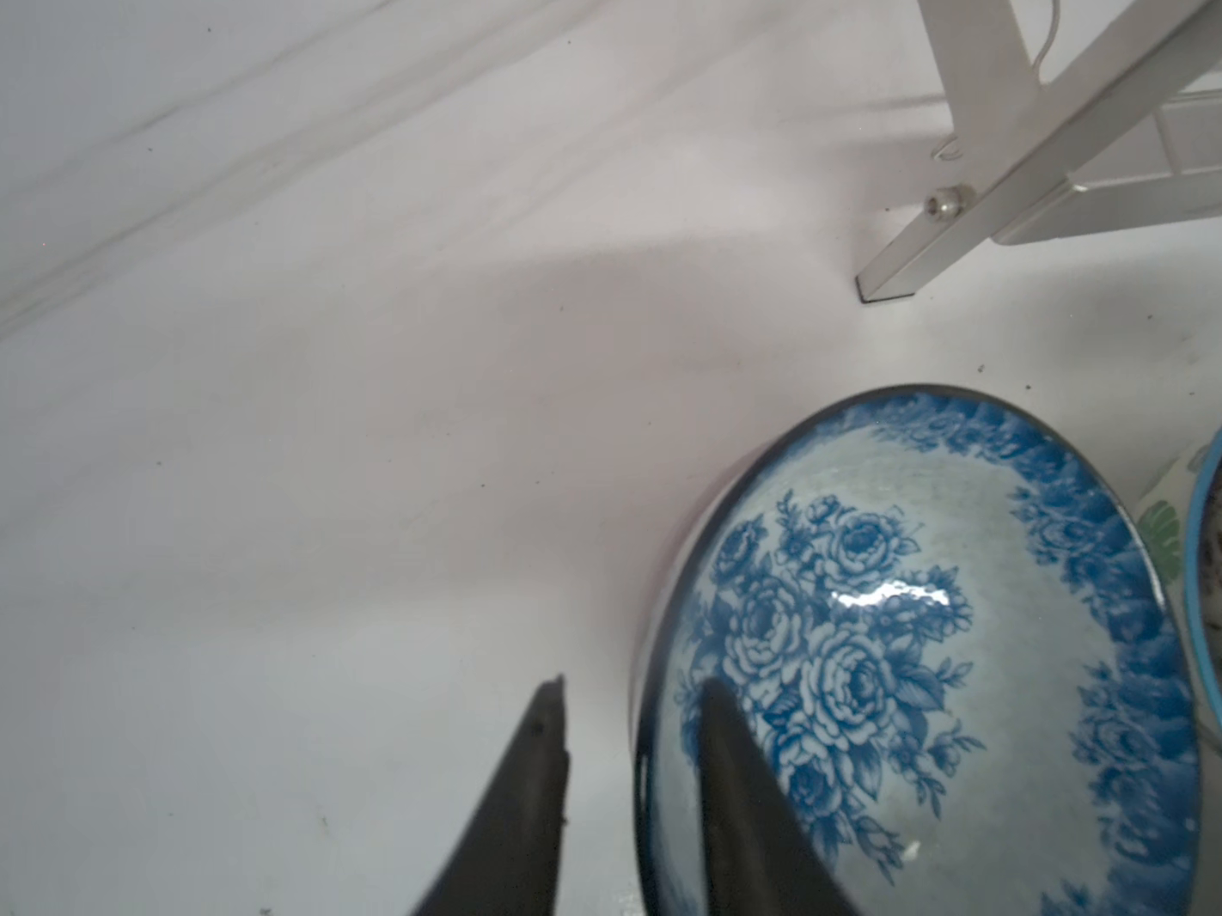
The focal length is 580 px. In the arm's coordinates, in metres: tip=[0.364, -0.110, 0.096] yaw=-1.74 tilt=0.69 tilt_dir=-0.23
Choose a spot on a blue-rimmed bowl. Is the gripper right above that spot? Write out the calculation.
Blue-rimmed bowl: pixel (1171, 528)
Going straight down, the gripper lands at: (612, 628)
Gap right in the picture ≈ 0.142 m
Gap up in the picture ≈ 0.028 m
Picture right, in the arm's axes = (cos(yaw), sin(yaw)) = (cos(-1.74), sin(-1.74)) = (-0.168, -0.986)
Picture up, in the arm's axes = (-sin(yaw), cos(yaw)) = (0.986, -0.168)
Move = gap right × picture right + gap up × picture up = 0.142 × (-0.168, -0.986) + 0.028 × (0.986, -0.168) = (0.004, -0.145) m
Goal = tip + move = (0.364, -0.110) + (0.004, -0.145) = (0.368, -0.255) m
Length of the move = √(0.004² + (-0.145)²) = 0.145 m
Lined up (within 0.02 m)? 0.145 ≥ 0.02, so no
